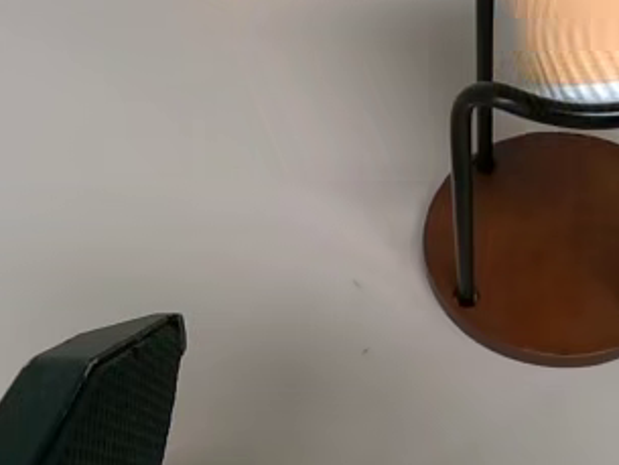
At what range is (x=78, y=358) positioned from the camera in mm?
81

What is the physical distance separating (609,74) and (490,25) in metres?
0.076

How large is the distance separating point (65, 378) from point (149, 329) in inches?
0.76

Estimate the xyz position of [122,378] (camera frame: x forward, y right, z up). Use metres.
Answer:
(0.084, -0.019, -0.015)

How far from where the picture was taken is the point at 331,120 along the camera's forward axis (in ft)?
1.210

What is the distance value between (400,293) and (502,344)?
47mm

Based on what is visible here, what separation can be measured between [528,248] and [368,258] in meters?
0.064

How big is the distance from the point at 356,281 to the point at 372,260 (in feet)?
0.037

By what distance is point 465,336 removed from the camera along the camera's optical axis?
0.984ft

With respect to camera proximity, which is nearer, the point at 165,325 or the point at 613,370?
the point at 165,325

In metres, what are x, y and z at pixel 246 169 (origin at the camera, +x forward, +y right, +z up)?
(0.363, -0.028, 0.028)

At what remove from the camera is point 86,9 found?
44.4cm

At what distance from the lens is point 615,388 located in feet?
0.908

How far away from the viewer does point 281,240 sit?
33.9cm

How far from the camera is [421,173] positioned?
344mm

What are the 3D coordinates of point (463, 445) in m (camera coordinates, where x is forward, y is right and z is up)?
(0.277, 0.055, -0.076)

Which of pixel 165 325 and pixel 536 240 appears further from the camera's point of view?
pixel 536 240

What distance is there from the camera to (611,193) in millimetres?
312

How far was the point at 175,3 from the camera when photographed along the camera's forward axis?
1.421 feet

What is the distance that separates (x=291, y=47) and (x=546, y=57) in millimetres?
216
